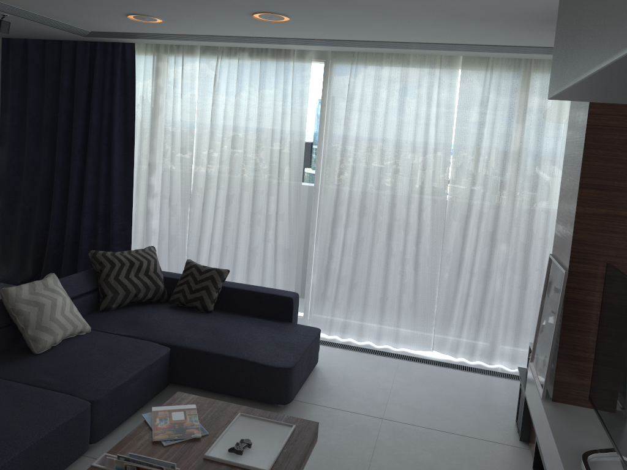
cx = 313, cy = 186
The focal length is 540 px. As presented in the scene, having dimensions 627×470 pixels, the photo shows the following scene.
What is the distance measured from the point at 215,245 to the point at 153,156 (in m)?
1.06

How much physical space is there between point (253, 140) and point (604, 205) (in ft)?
10.3

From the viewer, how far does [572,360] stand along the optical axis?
9.24 ft

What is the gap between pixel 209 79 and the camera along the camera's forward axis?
5120 mm

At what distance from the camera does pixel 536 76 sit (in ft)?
14.3

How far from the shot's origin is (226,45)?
192 inches

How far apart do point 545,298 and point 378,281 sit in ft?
5.87

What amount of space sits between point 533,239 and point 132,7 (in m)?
3.52

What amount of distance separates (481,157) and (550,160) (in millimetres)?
529

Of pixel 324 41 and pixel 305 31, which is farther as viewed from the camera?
pixel 324 41

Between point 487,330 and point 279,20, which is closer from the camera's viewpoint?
point 279,20

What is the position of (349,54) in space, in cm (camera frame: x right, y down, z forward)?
(32, -116, 472)

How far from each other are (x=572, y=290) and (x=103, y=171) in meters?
4.35

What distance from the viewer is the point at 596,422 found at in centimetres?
266

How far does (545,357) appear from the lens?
297 centimetres

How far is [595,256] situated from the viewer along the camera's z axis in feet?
9.05

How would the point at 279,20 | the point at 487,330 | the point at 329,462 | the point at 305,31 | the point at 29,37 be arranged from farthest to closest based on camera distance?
the point at 29,37, the point at 487,330, the point at 305,31, the point at 279,20, the point at 329,462

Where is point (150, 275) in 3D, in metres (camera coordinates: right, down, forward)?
(-1.34, 0.73, 4.44)

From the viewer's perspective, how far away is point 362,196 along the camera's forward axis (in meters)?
4.72

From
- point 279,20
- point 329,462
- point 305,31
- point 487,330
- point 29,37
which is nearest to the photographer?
point 329,462

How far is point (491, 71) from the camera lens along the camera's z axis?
4383 millimetres

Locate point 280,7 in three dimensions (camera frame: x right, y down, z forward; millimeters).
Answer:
(-201, -1086, 3265)

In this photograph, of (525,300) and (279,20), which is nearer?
(279,20)
